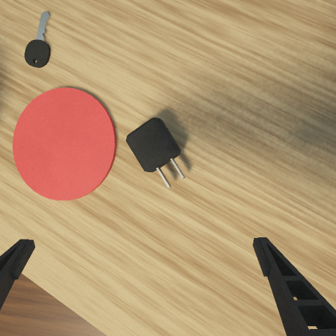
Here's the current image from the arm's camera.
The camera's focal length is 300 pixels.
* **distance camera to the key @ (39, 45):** 26.0 cm.
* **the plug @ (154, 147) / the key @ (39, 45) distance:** 14.3 cm.
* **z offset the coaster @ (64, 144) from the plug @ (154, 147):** 3.7 cm.
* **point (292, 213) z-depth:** 21.3 cm.
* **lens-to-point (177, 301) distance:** 23.1 cm.
